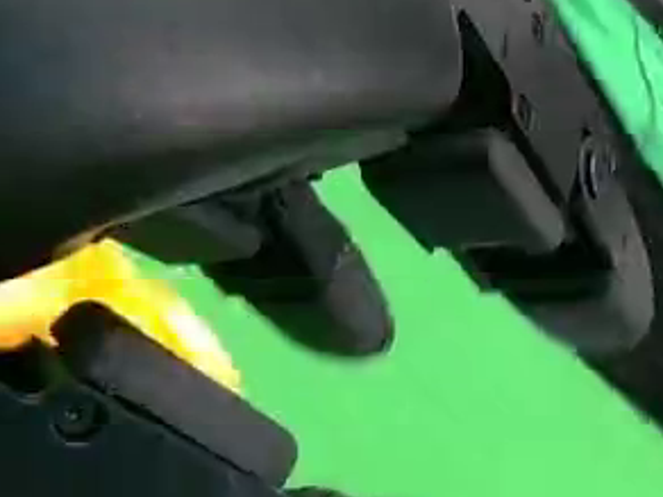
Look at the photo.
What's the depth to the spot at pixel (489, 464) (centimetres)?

43.1 centimetres.

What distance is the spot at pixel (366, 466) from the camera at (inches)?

14.2 inches.

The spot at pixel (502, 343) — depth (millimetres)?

526 millimetres.

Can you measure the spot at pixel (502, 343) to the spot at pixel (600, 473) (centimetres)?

10.0 centimetres.

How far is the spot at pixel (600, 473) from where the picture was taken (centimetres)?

51.7 centimetres.

